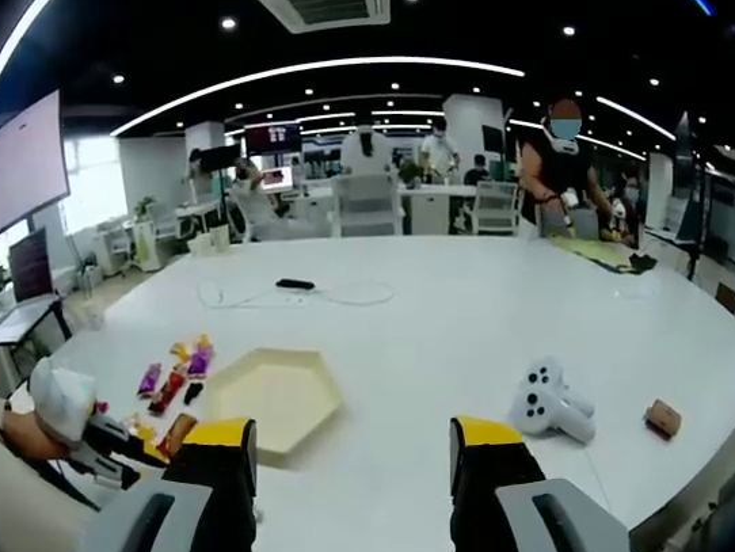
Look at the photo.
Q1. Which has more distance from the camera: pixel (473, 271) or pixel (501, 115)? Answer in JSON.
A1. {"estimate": "pixel (501, 115)"}

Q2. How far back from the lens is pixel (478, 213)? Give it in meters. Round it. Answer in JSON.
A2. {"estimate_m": 2.7}

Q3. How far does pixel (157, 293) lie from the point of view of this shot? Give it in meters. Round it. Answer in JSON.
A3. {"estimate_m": 0.8}

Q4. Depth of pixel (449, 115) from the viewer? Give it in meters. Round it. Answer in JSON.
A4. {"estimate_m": 4.9}

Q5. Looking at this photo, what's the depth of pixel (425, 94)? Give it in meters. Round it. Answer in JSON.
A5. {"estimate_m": 4.9}

